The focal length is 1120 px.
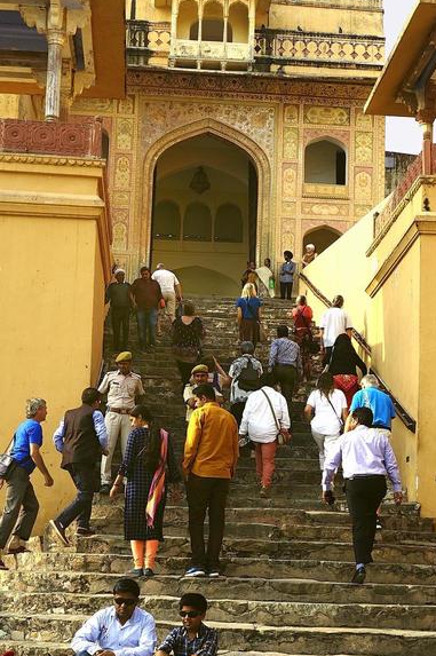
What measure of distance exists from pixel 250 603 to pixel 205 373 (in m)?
2.37

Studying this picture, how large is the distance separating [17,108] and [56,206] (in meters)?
7.00

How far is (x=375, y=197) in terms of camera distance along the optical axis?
82.4 ft

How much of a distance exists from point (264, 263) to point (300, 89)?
397 cm

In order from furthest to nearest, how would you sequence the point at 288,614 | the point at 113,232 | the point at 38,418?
1. the point at 113,232
2. the point at 38,418
3. the point at 288,614

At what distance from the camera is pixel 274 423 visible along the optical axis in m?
10.1

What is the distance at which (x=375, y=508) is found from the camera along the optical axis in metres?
8.46

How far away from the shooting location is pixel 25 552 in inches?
374

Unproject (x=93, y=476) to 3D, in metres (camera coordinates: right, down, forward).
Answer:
(-1.05, 1.26, 9.42)

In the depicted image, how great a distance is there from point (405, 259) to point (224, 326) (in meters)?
4.41

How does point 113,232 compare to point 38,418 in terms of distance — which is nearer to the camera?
point 38,418

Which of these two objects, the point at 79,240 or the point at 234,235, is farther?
the point at 234,235

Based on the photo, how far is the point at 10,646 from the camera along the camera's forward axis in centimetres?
741

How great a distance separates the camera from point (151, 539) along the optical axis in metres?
8.25

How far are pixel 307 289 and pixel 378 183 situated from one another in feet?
17.9

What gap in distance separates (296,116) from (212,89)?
6.31ft

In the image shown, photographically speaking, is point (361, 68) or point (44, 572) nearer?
point (44, 572)

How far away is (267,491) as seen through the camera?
10.4 metres

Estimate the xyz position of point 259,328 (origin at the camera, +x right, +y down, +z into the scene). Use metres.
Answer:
(0.54, 0.00, 14.69)

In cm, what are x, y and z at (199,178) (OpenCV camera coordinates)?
(-45, -364, 2770)

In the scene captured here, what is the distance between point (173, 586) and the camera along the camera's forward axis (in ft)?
26.5

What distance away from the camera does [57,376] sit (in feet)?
36.8

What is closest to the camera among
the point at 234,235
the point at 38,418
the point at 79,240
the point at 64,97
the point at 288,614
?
the point at 288,614
